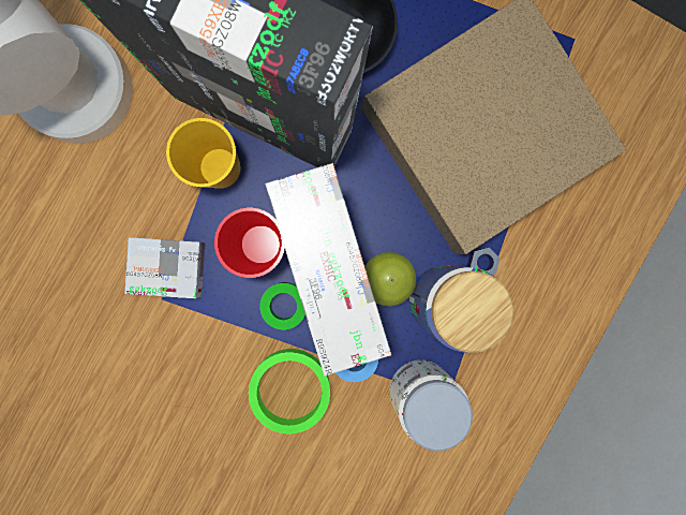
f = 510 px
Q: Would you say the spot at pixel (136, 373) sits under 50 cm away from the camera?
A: No
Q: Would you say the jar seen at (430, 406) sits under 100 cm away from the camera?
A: Yes
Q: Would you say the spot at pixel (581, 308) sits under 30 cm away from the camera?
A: No
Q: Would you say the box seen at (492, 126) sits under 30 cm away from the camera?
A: No
